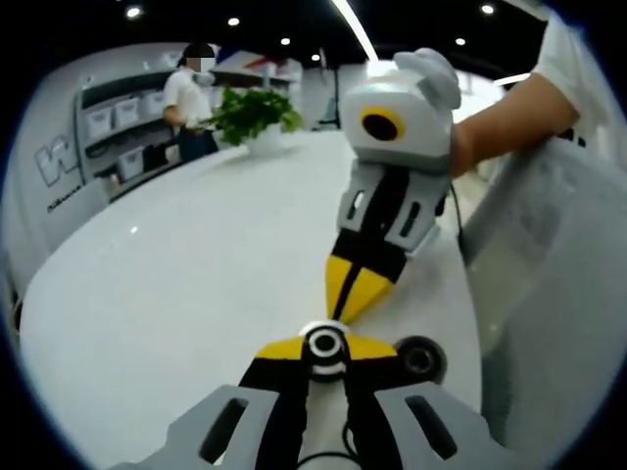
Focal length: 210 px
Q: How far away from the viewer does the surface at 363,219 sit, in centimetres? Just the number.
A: 15.0
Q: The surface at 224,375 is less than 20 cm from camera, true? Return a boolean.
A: true
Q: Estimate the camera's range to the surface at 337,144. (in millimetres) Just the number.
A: 914
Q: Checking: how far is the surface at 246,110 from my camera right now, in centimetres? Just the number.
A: 59.4
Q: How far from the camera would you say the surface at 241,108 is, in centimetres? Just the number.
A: 58.1
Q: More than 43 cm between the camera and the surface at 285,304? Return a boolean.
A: false
